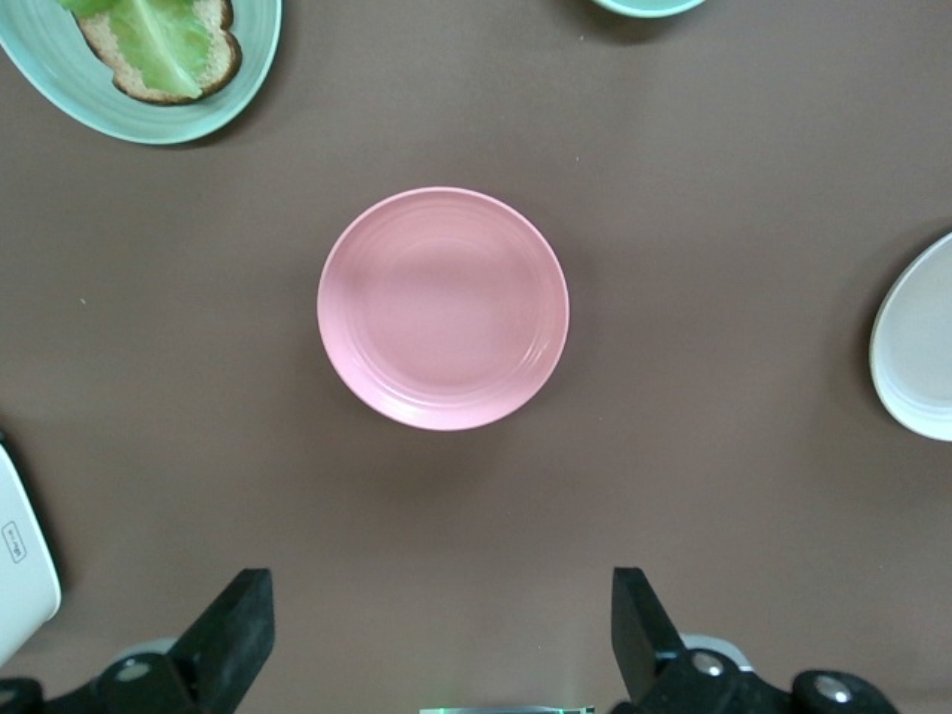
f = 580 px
In reality, the pink plate located at <442, 308> is 19.9 cm wide.
The z-distance from the camera to the beige plate located at <915, 357> is 48.2 cm.
The estimated depth of the pink plate located at <442, 308> from the camera is 47.5 cm.
